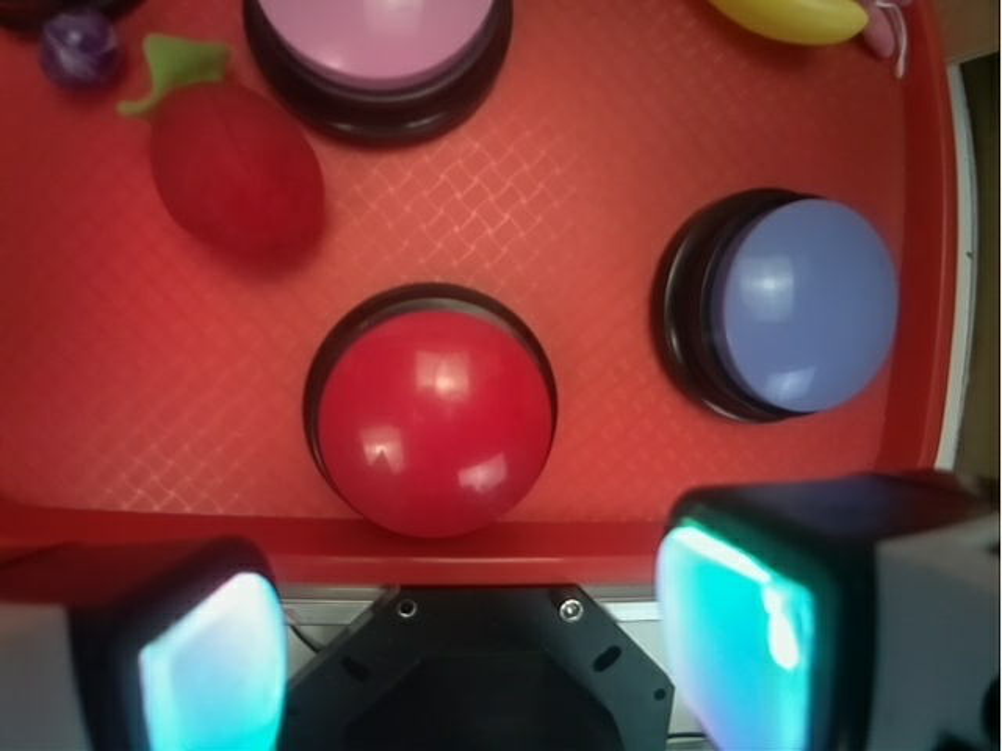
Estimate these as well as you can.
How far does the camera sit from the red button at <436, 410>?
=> About 14.7 cm
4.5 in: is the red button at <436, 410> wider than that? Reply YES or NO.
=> NO
